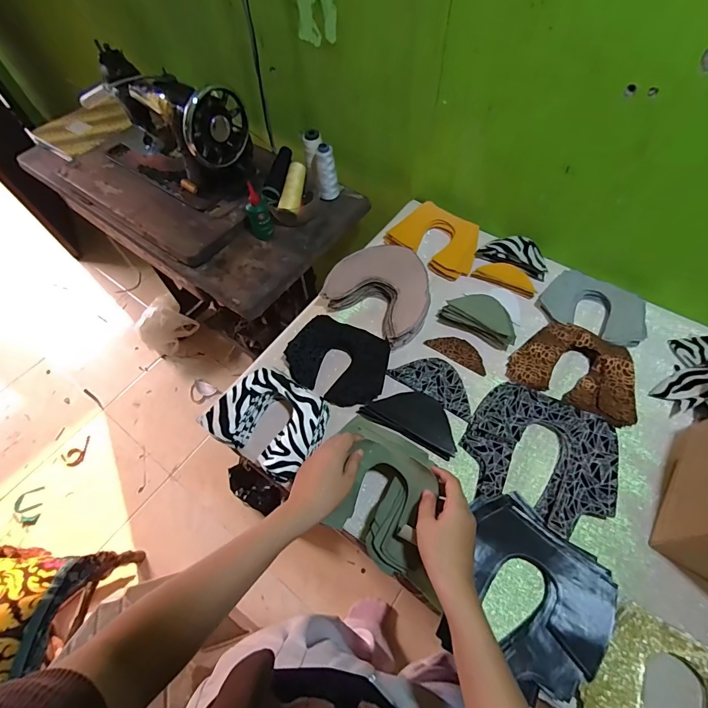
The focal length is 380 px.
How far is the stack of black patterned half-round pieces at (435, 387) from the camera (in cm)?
61.7
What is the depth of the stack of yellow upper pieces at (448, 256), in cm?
74.8
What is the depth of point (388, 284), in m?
0.66
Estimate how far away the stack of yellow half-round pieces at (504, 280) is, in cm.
70.2
